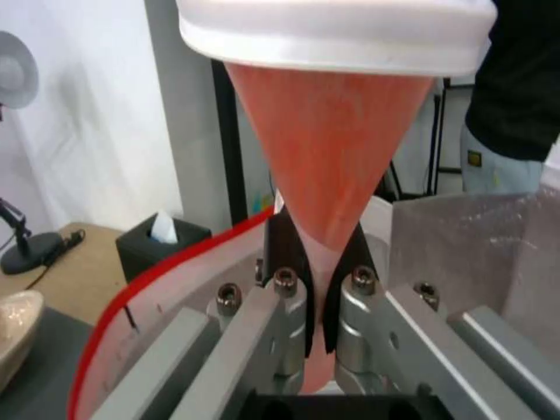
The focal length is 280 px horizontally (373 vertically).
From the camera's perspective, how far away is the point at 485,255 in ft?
0.731

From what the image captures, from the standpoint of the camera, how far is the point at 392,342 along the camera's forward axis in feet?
0.265

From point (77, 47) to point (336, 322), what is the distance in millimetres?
947

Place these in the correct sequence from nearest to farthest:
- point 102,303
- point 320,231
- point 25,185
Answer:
point 320,231, point 102,303, point 25,185

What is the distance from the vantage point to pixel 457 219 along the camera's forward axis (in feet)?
0.724

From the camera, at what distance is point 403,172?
292.5 centimetres

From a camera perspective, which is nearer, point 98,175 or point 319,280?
point 319,280

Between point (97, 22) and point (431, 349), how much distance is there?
2.941 ft

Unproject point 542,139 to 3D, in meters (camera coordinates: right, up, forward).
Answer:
(0.669, 0.135, 0.714)

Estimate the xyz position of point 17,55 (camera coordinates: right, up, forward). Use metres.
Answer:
(-0.619, 0.274, 0.664)

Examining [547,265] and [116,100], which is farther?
[116,100]

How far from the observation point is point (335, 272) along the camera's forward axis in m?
0.106

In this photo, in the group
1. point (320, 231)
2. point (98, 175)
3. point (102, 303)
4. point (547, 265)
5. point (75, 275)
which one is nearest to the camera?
point (320, 231)

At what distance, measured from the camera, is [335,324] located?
10.7 centimetres

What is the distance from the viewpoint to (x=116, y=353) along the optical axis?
0.181 metres

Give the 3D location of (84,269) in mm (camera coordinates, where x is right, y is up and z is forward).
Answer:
(-537, -121, 774)

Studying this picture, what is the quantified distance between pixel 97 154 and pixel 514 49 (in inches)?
46.84

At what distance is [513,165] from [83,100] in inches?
48.61

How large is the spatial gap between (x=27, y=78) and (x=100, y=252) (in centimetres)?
37.5

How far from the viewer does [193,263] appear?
222mm

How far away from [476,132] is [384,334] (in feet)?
3.179

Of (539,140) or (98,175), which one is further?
(98,175)

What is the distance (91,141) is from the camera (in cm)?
86.1
